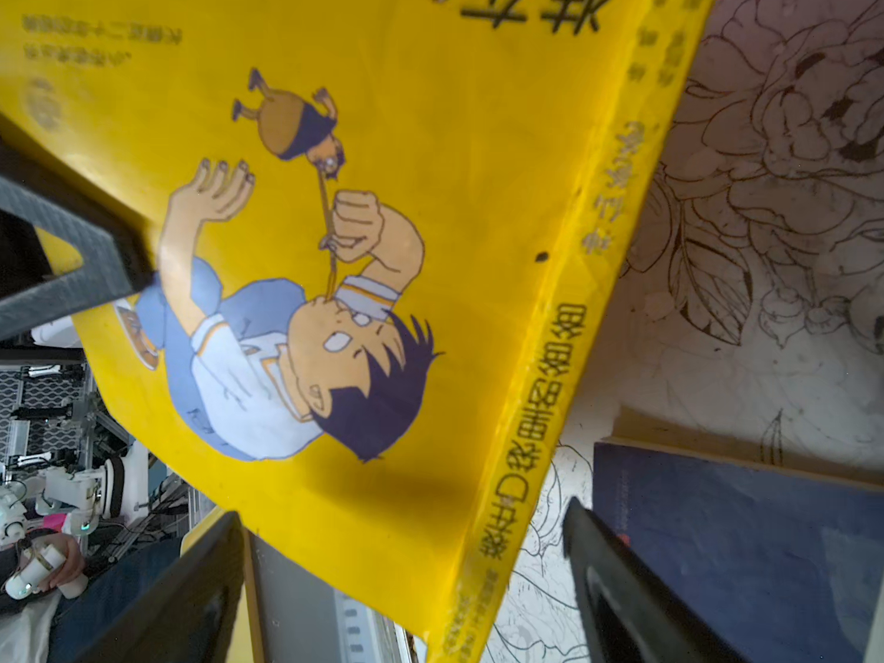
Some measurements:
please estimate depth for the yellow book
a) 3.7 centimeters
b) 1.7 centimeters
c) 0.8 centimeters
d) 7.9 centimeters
d
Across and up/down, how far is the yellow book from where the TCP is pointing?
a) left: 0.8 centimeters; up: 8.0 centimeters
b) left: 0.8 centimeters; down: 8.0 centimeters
a
